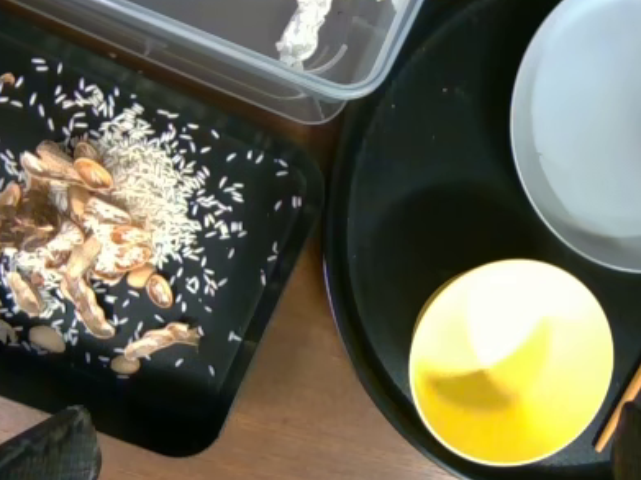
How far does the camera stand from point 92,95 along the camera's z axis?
313 mm

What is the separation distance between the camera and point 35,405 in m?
0.30

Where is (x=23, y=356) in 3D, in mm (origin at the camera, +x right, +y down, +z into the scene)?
(-174, 69, 326)

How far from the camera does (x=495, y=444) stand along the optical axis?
0.31 m

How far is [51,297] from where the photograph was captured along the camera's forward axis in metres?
0.32

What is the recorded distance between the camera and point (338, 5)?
1.001 ft

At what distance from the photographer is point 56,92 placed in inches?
12.28

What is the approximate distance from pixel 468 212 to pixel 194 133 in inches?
6.80

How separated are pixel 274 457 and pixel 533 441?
162 mm

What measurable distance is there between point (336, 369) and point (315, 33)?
20.3cm

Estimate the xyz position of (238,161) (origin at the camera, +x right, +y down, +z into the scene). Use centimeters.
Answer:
(-4.8, -4.6, 32.0)

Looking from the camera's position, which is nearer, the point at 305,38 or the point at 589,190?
the point at 305,38

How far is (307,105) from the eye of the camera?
0.31 m

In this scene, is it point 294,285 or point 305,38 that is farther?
point 294,285

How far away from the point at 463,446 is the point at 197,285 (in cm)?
18.3

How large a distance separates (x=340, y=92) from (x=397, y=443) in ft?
0.77

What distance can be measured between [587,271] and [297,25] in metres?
0.24

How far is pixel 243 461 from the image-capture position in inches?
13.48

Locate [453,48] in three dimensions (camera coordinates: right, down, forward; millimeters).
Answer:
(82, -117, 321)

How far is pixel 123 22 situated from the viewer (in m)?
0.29
